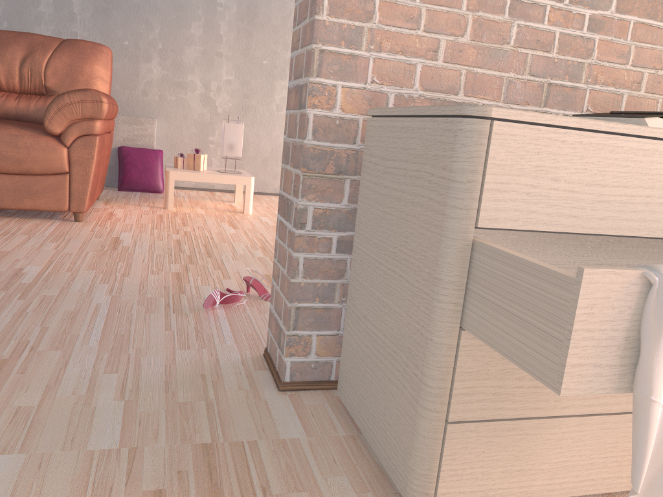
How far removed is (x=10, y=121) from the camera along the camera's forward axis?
2944 mm

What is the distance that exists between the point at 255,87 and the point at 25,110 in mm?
1883

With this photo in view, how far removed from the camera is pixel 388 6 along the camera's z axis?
1.14 m

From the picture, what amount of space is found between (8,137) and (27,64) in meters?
0.82

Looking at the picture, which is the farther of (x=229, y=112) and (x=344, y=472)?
(x=229, y=112)

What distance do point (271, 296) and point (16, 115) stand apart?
2550 mm

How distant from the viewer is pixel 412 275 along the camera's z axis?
0.89 m

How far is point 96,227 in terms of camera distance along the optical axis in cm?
279

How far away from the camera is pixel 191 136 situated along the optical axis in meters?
4.58

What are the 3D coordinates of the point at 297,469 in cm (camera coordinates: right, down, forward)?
(-6, 37, 96)

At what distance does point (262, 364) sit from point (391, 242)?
564 millimetres

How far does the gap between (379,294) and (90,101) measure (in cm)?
226

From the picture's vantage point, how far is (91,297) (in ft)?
5.71

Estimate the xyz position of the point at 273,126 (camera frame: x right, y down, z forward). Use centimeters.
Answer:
(-48, -101, 474)

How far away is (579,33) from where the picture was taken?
127 cm

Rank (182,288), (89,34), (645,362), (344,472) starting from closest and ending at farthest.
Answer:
(645,362)
(344,472)
(182,288)
(89,34)

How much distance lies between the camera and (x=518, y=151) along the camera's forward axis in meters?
0.77

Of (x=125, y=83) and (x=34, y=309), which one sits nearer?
(x=34, y=309)

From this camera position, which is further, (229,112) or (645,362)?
(229,112)

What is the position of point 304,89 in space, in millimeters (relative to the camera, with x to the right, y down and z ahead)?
(-54, -320, 1156)

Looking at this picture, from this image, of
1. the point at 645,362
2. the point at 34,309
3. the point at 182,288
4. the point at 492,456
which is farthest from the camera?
the point at 182,288

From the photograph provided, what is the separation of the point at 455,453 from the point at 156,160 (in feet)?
12.7

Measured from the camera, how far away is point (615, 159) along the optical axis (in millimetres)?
816
